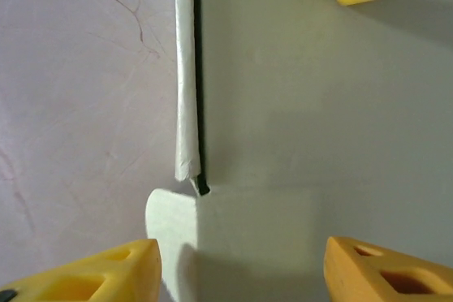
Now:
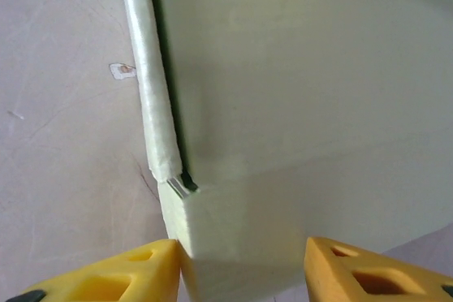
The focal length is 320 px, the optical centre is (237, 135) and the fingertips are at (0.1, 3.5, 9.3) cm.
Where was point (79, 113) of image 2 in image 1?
[159, 153]
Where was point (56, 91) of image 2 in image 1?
[142, 135]
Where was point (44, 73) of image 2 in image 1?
[133, 121]
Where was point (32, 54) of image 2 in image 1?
[126, 107]
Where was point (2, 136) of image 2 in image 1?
[101, 172]
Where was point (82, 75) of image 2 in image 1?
[162, 122]
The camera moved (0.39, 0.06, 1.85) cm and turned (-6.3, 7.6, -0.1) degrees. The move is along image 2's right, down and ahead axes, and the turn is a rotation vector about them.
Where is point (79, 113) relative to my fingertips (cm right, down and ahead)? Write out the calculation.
Match in image 1: (159, 153)
Lens distortion: small
Corrected for the turn = (159, 153) rotated by (6.3, -7.6, 0.1) degrees = (112, 118)
Parallax in x = 112 - 79 = 33 px
Pixels from centre = 112 - 237 = -125 px
Depth = (focal length * move right - pixels from centre * move ahead) / parallax = (320 * 0.39 - (-125) * 1.85) / 33 = (124.8 - (-231.25)) / 33 = 356.05 / 33 = 10.8 cm
Right of the camera = (x - centre x) * depth / focal length = (79 - 237) * 10.8 / 320 = -5.3 cm
Down from the camera = (y - centre y) * depth / focal length = (113 - 135) * 10.8 / 320 = -0.7 cm
Offset = (right, down, depth) - fingertips = (-5.3, -0.7, 10.8) - (0.1, 3.5, 9.3) = (-5.4, -4.2, 1.5) cm
Between the fingers? no
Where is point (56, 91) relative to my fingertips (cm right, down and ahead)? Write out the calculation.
Match in image 1: (142, 135)
Lens distortion: small
Corrected for the turn = (142, 135) rotated by (6.3, -7.6, 0.1) degrees = (93, 99)
Parallax in x = 93 - 56 = 37 px
Pixels from centre = 93 - 237 = -144 px
Depth = (focal length * move right - pixels from centre * move ahead) / parallax = (320 * 0.39 - (-144) * 1.85) / 37 = (124.8 - (-266.4)) / 37 = 391.2 / 37 = 10.6 cm
Right of the camera = (x - centre x) * depth / focal length = (56 - 237) * 10.6 / 320 = -6.0 cm
Down from the camera = (y - centre y) * depth / focal length = (91 - 135) * 10.6 / 320 = -1.5 cm
Offset = (right, down, depth) - fingertips = (-6.0, -1.5, 10.6) - (0.1, 3.5, 9.3) = (-6.1, -5.0, 1.3) cm
Between the fingers? no
